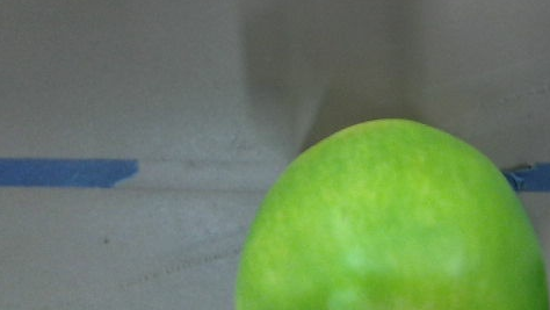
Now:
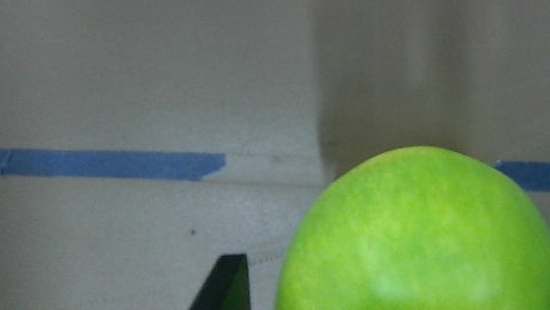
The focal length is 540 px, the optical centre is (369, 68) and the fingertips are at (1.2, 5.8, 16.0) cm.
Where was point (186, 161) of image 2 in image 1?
[95, 168]
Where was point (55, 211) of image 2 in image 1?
out of view
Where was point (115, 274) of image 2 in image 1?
[23, 286]
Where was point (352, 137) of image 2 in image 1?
[271, 141]
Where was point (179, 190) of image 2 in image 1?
[88, 198]
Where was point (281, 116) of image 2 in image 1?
[196, 120]
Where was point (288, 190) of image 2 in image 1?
[204, 196]
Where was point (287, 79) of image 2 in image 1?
[202, 82]
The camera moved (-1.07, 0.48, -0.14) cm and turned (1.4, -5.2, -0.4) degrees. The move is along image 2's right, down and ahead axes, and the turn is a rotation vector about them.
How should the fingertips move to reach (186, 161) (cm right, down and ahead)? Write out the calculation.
In image 1: (95, 168)
Lens distortion: small
With the camera's turn undone = (95, 168) rotated by (-1.4, 5.2, 0.4) degrees = (152, 176)
Disparity in x = 152 - 186 = -34 px
Pixels from centre = 152 - 369 = -217 px
Depth = (focal length × move right - pixels from centre × move ahead) / disparity = (540 × (-1.07) - (-217) × (-0.14)) / (-34) = (-577.8 - 30.38) / (-34) = -608.18 / (-34) = 17.9 cm
Right of the camera = (x - centre x) × depth / focal length = (186 - 369) × 17.9 / 540 = -6.1 cm
Down from the camera = (y - centre y) × depth / focal length = (161 - 68) × 17.9 / 540 = 3.1 cm
From the fingertips = (right, down, depth) - fingertips = (-6.1, 3.1, 17.9) - (1.2, 5.8, 16.0) = (-7.3, -2.7, 1.9) cm
Would the fingertips close on that exact spot? no
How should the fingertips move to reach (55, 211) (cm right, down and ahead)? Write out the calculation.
In image 1: out of view, so can't triangulate
Depth by eye ≈ 19.4 cm
Right of the camera = (x - centre x) × depth / focal length = (55 - 369) × 19.4 / 540 = -11.3 cm
Down from the camera = (y - centre y) × depth / focal length = (211 - 68) × 19.4 / 540 = 5.1 cm
From the fingertips = (right, down, depth) - fingertips = (-11.3, 5.1, 19.4) - (1.2, 5.8, 16.0) = (-12.5, -0.7, 3.4) cm
Would the fingertips close on that exact spot? no
